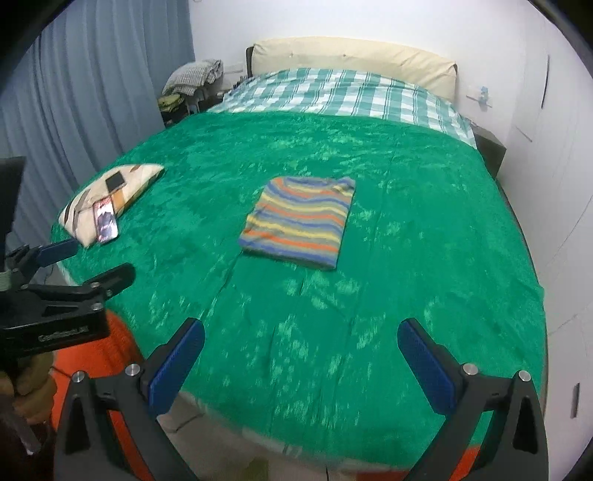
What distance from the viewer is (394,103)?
1.083m

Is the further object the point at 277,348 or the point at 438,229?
the point at 438,229

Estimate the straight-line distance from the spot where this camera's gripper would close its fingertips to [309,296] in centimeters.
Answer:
24.0

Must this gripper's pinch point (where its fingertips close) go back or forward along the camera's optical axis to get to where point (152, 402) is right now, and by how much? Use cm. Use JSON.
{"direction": "back", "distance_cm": 7.3}

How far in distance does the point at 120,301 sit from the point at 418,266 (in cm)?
60.4

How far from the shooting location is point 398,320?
0.328 metres

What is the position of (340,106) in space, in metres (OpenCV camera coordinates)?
(0.243, -0.874, 1.130)

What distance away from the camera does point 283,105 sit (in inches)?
48.32

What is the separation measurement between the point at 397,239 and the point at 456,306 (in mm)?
180

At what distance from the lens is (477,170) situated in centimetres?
62.7

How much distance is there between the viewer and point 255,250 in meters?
0.428

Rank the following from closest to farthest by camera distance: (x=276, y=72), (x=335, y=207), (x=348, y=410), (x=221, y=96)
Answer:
1. (x=348, y=410)
2. (x=335, y=207)
3. (x=276, y=72)
4. (x=221, y=96)

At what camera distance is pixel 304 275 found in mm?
393

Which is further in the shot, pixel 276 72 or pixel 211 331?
pixel 276 72

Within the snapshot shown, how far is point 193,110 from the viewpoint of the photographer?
1.813 metres

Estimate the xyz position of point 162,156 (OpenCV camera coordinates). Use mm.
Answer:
(-592, -424, 792)

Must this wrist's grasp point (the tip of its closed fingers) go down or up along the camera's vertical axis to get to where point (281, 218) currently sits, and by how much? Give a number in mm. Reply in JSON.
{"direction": "up", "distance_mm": 113}

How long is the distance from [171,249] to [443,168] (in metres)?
0.837

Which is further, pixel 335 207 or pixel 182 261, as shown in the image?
pixel 335 207

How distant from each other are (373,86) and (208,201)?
54.44 inches

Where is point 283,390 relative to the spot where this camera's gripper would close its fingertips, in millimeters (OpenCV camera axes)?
(-23, 150, 144)

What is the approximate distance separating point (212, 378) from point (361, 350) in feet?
0.735

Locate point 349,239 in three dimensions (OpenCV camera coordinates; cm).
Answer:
(9.8, -2.9, 44.0)

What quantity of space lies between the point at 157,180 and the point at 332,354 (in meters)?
0.766

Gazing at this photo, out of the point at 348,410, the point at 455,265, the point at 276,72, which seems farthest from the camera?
the point at 276,72

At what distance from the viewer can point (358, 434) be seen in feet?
0.743

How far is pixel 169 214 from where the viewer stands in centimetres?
52.0
